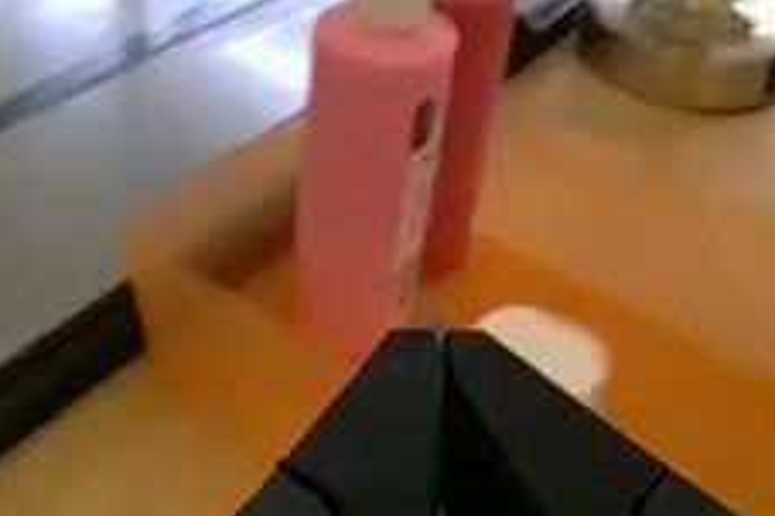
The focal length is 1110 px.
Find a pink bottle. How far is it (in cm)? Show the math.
Location: (380, 52)
Edge pixels: (305, 137), (436, 158)
Size in pixels = sqrt((436 - 305)**2 + (158 - 137)**2) = 133 px
True size ~ 4.7 cm
Distance = focal length * true size / size in pixels = 1110 * 4.7 / 133 = 39.2 cm
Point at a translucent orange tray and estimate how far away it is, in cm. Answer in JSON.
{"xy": [769, 329], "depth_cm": 44.2}
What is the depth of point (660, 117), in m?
0.628
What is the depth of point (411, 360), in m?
0.097
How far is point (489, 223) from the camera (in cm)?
50.5
